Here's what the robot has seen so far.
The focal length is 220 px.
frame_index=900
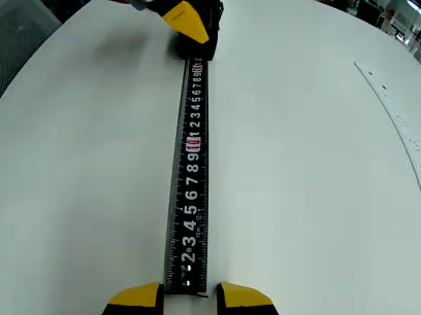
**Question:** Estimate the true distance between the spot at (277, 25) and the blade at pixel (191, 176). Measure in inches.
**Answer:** 13.6 inches.

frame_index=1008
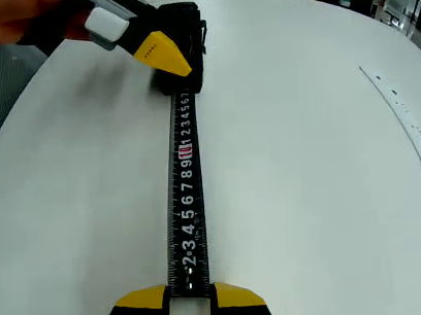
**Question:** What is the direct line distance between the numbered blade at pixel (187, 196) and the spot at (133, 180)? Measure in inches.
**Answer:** 2.1 inches.

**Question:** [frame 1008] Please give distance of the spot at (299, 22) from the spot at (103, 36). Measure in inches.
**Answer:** 15.2 inches.

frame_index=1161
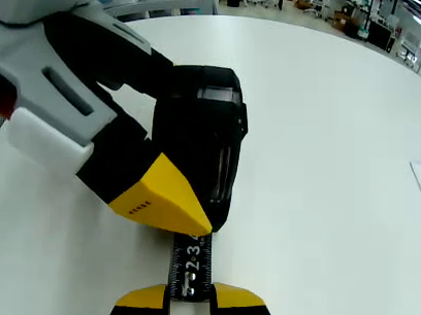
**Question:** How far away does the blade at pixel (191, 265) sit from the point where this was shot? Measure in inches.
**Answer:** 4.3 inches.

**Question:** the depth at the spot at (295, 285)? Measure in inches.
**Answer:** 4.7 inches.

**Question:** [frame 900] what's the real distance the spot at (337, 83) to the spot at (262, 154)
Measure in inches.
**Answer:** 7.1 inches.

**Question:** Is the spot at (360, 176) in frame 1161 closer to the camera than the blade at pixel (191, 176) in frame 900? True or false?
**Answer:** False.

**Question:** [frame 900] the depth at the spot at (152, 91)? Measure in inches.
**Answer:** 8.1 inches.

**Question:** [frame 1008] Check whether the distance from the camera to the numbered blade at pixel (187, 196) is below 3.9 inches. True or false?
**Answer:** False.

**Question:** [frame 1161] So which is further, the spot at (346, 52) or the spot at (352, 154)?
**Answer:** The spot at (346, 52).

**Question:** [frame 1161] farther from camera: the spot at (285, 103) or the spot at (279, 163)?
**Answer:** The spot at (285, 103).

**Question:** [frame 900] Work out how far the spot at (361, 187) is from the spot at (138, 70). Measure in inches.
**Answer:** 10.2 inches.

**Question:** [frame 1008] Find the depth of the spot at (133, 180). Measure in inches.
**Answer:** 6.4 inches.

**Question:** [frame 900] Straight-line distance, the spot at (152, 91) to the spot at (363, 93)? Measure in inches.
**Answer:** 11.2 inches.

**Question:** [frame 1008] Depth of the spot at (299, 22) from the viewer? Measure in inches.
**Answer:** 14.0 inches.

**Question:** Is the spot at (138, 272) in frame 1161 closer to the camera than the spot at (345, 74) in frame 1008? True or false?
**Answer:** True.

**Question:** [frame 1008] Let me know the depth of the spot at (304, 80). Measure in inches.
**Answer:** 9.2 inches.

